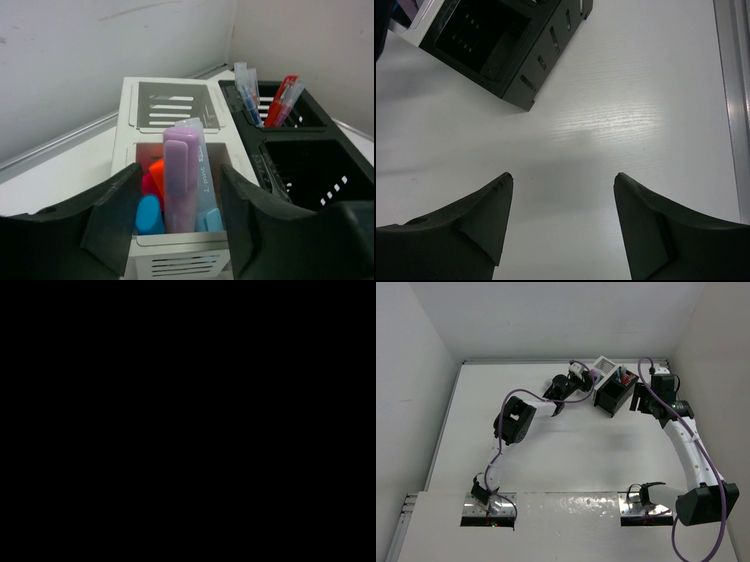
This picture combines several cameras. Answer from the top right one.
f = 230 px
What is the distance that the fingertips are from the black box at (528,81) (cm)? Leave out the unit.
17.0
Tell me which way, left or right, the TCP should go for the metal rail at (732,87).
right
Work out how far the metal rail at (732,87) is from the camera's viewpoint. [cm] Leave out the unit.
35.0
